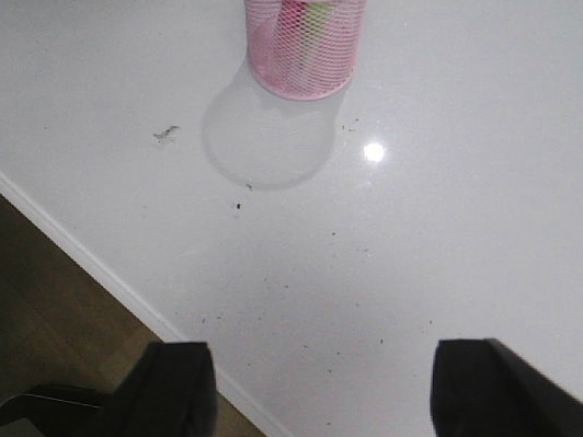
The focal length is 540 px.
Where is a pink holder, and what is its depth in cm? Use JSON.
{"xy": [304, 32], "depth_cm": 32.8}
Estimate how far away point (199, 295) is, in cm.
33.2
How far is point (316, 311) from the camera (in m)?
0.33
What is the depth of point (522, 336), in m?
0.34
